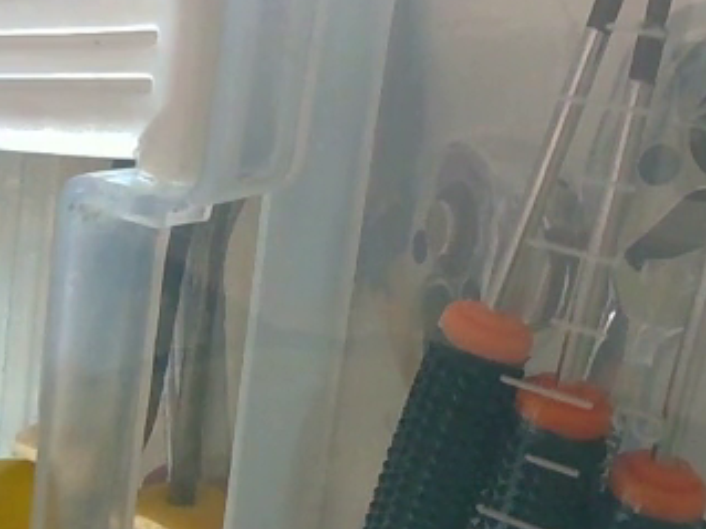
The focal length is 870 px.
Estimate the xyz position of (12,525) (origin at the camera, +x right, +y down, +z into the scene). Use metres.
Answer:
(-0.035, 0.027, 0.097)

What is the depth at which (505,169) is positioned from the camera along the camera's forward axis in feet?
0.608

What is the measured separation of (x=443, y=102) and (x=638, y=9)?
4.8 cm

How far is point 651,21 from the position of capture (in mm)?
165

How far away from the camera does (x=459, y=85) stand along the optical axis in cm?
19.1

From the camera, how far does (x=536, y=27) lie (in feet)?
0.588

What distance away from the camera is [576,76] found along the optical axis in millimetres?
174

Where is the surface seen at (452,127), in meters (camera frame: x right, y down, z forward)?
(0.022, -0.031, 0.192)

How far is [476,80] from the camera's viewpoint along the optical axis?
0.618 feet

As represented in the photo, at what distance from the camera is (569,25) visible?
175 mm

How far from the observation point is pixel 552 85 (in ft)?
0.583

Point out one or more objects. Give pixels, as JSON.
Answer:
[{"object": "white handle", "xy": [27, 85]}]
